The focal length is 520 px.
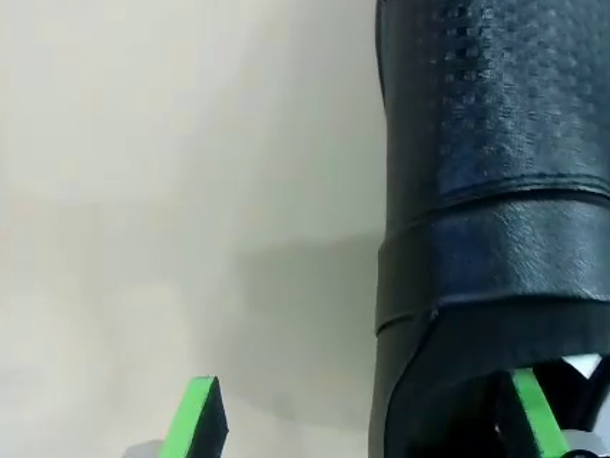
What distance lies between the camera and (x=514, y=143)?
112 mm

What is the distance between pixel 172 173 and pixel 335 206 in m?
0.063

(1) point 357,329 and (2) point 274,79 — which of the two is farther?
(1) point 357,329

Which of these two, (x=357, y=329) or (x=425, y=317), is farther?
(x=357, y=329)

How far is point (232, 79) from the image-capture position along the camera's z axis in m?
0.179

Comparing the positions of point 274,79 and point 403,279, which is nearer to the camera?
point 403,279

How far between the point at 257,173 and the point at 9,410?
0.663 feet

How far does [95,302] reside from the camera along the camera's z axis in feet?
0.713

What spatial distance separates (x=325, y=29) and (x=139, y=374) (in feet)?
0.563

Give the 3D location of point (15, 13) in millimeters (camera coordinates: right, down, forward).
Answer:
(-116, -84, 172)

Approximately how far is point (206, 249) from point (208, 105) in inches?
2.25

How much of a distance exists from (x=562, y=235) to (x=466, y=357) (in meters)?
0.034

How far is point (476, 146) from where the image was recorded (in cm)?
11.6

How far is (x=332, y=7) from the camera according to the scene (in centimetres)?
16.8

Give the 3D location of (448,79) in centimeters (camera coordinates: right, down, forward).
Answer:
(3.6, -3.8, 12.4)

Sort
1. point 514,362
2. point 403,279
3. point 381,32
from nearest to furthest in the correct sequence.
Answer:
point 514,362 < point 403,279 < point 381,32

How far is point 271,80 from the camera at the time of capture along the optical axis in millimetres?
179

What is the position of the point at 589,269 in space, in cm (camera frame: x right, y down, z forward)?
(6.1, 0.9, 10.0)

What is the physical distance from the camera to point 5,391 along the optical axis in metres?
0.244

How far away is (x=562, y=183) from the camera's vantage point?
0.106m

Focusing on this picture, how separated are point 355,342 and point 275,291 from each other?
0.041m

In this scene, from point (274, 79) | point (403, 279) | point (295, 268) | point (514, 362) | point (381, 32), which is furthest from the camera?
point (295, 268)

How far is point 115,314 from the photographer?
0.219 meters
